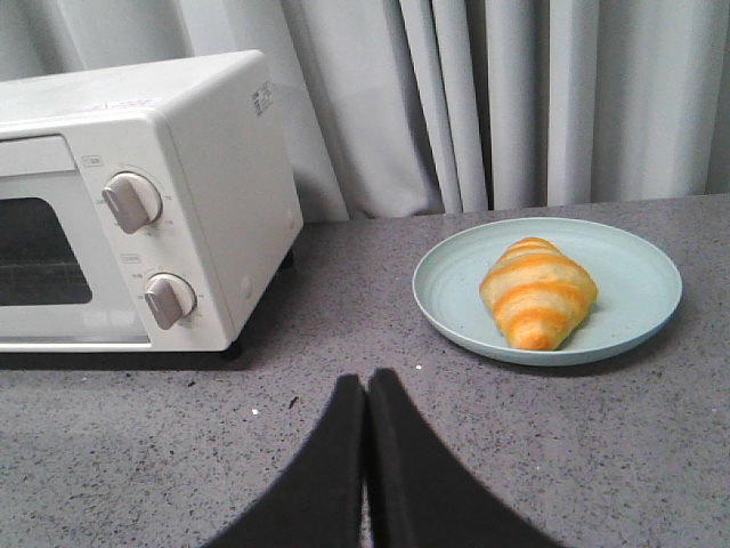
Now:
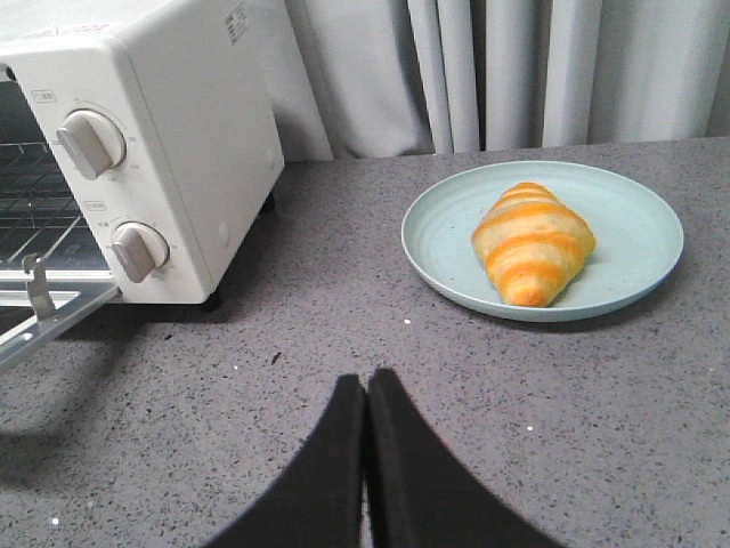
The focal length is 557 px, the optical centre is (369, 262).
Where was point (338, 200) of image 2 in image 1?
[353, 256]
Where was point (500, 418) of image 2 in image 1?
[509, 458]
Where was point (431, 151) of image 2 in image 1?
[441, 211]
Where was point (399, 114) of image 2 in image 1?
[411, 178]
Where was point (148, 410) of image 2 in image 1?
[171, 452]
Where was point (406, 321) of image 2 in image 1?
[418, 367]
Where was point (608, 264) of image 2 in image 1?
[611, 312]
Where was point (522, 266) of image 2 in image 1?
[528, 312]
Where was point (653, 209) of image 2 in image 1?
[653, 260]
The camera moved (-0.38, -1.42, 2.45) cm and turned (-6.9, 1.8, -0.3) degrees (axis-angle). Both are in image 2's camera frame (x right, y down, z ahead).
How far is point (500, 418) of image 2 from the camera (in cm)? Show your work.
In image 1: (509, 458)
Lens distortion: small
Corrected for the turn = (509, 458) rotated by (6.9, -1.8, 0.3) degrees = (485, 385)
Shift in y = 385 − 418 = -33 px
Pixels from centre = 385 − 262 = 123 px
Depth = (focal length × move down − pixels from centre × move ahead) / shift = (557 × (-1.42) − 123 × 2.45) / (-33) = (-790.94 − 301.35) / (-33) = -1092.29 / (-33) = 33.1 cm
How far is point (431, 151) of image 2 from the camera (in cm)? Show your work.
In image 1: (441, 211)
Lens distortion: small
Corrected for the turn = (441, 211) rotated by (6.9, -1.8, 0.3) degrees = (425, 143)
Shift in y = 143 − 151 = -8 px, too small to triangulate
Estimated depth ≈ 63.1 cm
